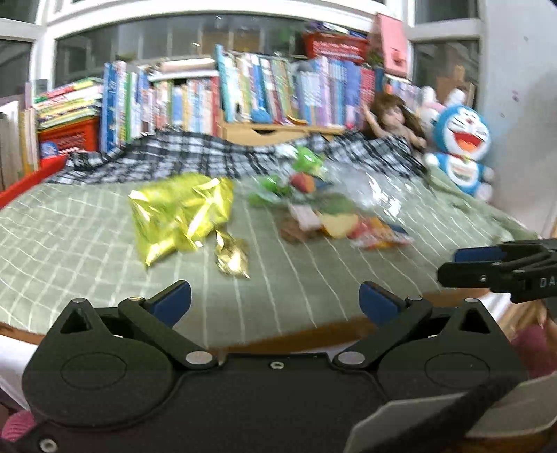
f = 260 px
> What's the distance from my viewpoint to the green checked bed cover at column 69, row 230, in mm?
Its depth is about 286 mm.
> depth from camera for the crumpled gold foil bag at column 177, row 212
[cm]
About 27.1 cm.
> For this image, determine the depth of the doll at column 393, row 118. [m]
I'd say 0.657 m.
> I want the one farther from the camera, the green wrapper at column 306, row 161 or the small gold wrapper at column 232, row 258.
I'd go with the green wrapper.
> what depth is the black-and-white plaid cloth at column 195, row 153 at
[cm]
Looks like 67.5 cm.
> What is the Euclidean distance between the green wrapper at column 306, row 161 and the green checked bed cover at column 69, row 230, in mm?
It comes to 386 mm.
